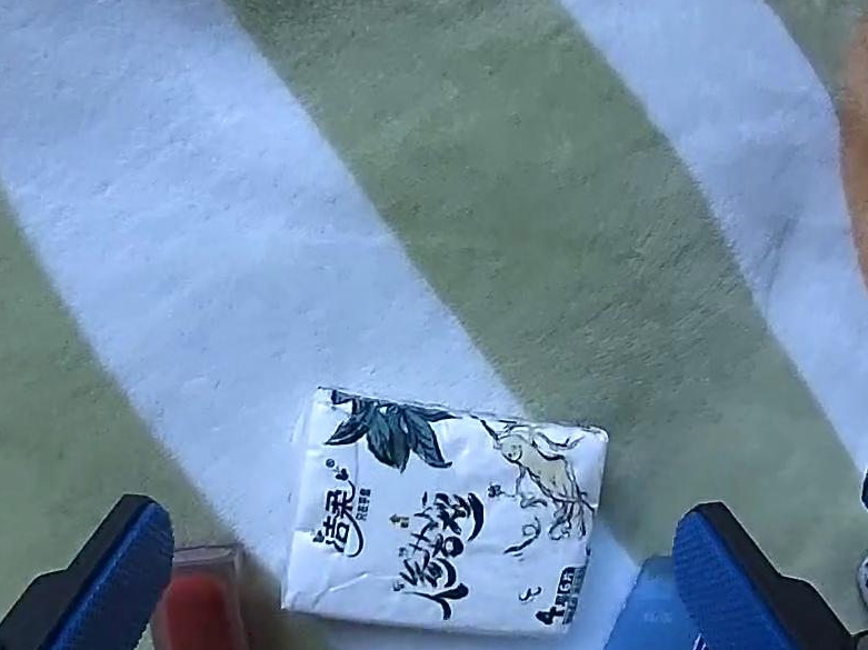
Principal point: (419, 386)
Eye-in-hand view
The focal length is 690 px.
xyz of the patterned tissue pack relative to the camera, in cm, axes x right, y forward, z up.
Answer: (0.2, 13.7, -3.7)
